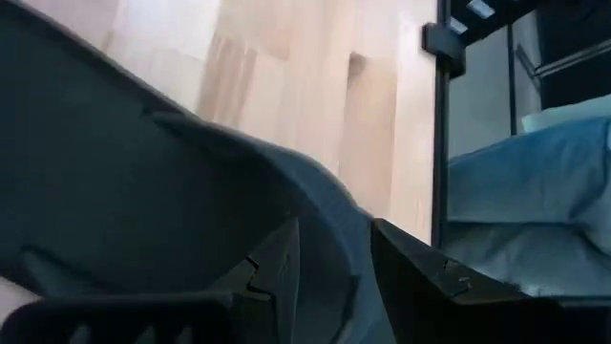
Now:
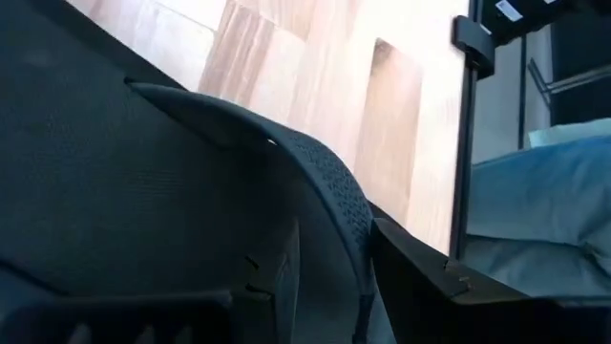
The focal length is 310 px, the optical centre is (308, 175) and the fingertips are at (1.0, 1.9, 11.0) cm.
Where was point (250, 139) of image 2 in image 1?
[242, 151]
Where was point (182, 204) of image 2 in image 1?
[188, 213]
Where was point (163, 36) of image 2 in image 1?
[161, 68]
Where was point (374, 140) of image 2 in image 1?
[355, 144]
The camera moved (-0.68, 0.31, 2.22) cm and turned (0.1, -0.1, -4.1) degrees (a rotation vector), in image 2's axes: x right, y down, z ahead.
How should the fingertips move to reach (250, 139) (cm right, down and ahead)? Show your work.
Same point in image 1: (242, 151)
Lens distortion: small
With the camera's turn undone = (242, 151) rotated by (-0.1, 0.1, 4.1) degrees = (244, 147)
Shift in y = 147 - 139 = 8 px, too small to triangulate
Depth ≈ 13.8 cm
Right of the camera = (x - centre x) × depth / focal length = (250 - 308) × 13.8 / 310 = -2.6 cm
Down from the camera = (y - centre y) × depth / focal length = (139 - 175) × 13.8 / 310 = -1.6 cm
Offset = (right, down, depth) - fingertips = (-2.6, -1.6, 13.8) - (1.0, 1.9, 11.0) = (-3.6, -3.5, 2.8) cm
Between the fingers? no
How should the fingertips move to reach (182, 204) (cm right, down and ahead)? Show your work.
Same point in image 1: (188, 213)
Lens distortion: small
With the camera's turn undone = (188, 213) rotated by (-0.1, 0.1, 4.1) degrees = (186, 205)
Shift in x = 186 - 182 = 4 px, too small to triangulate
Depth ≈ 13.0 cm
Right of the camera = (x - centre x) × depth / focal length = (182 - 308) × 13.0 / 310 = -5.3 cm
Down from the camera = (y - centre y) × depth / focal length = (204 - 175) × 13.0 / 310 = 1.2 cm
Offset = (right, down, depth) - fingertips = (-5.3, 1.2, 13.0) - (1.0, 1.9, 11.0) = (-6.3, -0.7, 2.0) cm
Between the fingers? no
